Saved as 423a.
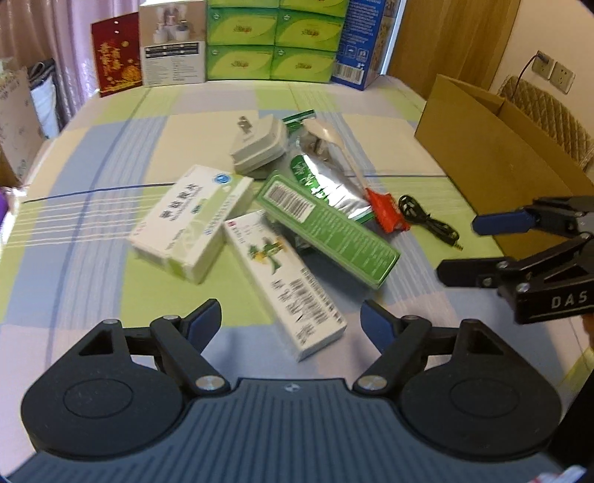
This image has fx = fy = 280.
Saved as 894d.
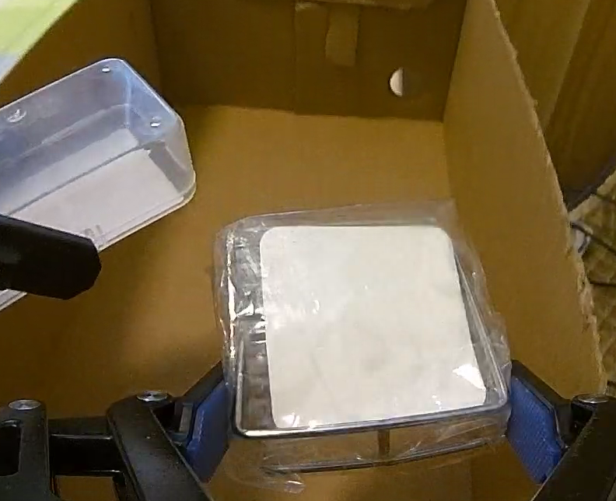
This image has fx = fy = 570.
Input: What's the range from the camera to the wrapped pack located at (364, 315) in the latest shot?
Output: About 0.133 meters.
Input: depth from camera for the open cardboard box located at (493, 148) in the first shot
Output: 0.276 meters.
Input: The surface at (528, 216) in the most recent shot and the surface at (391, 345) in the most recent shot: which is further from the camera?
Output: The surface at (528, 216) in the most recent shot is deeper.
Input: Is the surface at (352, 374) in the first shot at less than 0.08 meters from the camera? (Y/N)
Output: N
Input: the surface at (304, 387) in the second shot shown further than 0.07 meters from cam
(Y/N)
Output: Y
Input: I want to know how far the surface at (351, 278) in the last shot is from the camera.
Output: Somewhere near 0.137 meters.
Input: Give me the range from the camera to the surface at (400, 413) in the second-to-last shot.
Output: I'd estimate 0.049 meters.
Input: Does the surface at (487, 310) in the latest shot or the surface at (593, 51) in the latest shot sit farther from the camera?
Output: The surface at (593, 51) in the latest shot, by depth.
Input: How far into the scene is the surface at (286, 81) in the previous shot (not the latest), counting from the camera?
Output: The surface at (286, 81) in the previous shot (not the latest) sits about 0.516 meters away.
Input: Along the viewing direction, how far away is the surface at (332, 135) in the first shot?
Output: It's 0.306 meters away.
